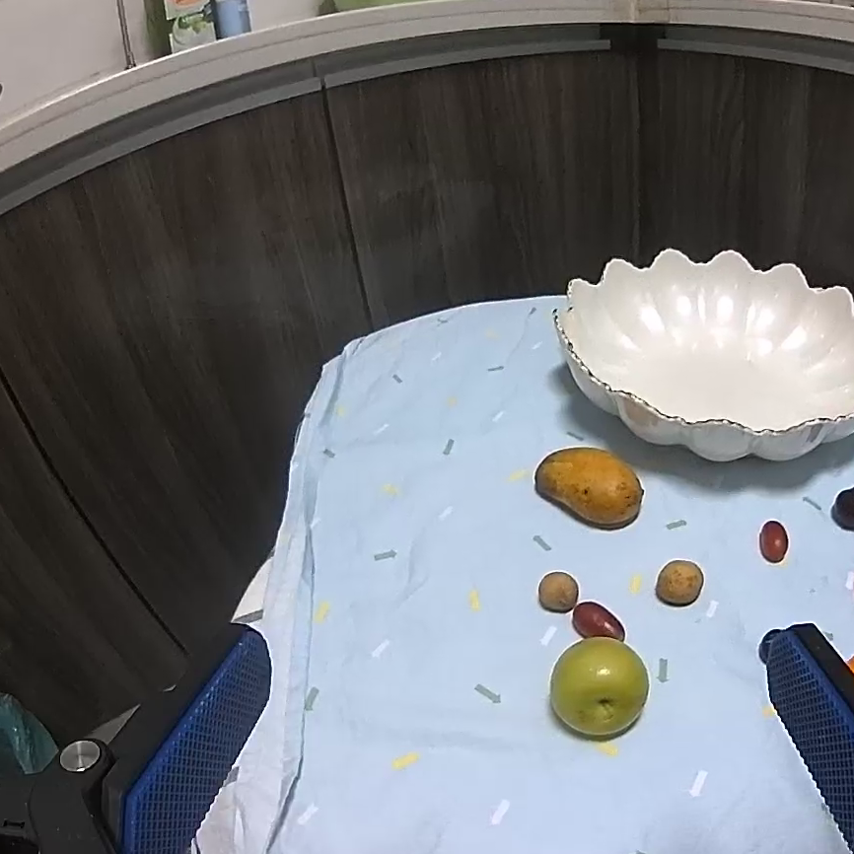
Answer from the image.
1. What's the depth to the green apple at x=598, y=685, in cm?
25.9 cm
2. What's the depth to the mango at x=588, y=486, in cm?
38.0 cm
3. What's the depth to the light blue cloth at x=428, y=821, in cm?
24.7 cm
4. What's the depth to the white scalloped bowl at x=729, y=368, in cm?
51.1 cm
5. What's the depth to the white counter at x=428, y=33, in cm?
50.2 cm
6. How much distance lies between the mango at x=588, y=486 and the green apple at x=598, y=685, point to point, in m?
0.148 m
